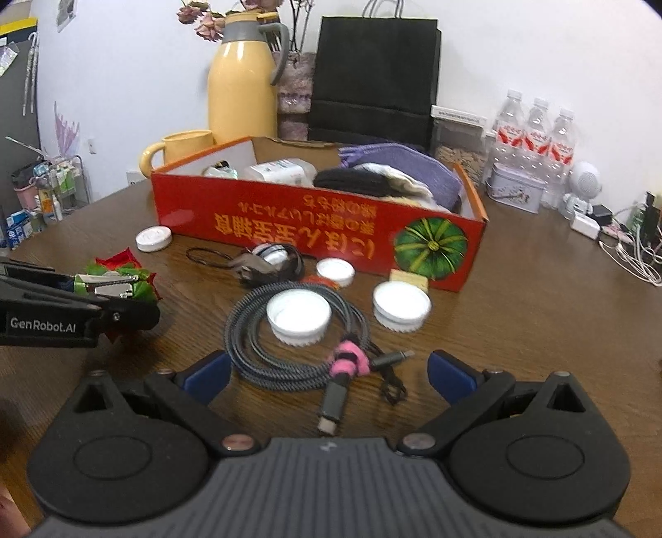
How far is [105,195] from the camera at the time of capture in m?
1.287

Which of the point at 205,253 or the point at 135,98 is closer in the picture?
the point at 205,253

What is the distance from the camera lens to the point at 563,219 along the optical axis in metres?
0.490

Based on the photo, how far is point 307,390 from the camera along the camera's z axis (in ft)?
0.550

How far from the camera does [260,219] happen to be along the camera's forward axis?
0.267m

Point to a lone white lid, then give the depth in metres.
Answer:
(152,238), 0.283 metres

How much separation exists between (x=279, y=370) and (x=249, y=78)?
51.1 cm

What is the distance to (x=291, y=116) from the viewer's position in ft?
2.012

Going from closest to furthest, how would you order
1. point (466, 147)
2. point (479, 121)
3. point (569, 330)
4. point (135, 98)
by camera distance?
point (569, 330)
point (479, 121)
point (466, 147)
point (135, 98)

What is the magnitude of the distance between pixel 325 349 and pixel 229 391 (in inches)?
2.62

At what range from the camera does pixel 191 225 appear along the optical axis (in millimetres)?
295

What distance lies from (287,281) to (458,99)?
23.06 inches

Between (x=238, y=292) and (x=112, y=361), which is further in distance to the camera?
(x=238, y=292)

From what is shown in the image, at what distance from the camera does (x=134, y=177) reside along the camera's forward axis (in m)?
1.099

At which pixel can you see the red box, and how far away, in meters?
(314, 235), 0.262 meters

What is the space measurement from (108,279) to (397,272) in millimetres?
218

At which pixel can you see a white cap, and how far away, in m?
(299, 316), 0.196 m

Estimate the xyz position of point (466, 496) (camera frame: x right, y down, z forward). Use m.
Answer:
(0.023, 0.037, 0.039)

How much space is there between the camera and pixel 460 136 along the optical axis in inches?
19.28

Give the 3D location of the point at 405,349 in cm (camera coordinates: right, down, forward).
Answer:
(5.1, 4.8, 20.0)

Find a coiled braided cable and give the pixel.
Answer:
(297, 351)
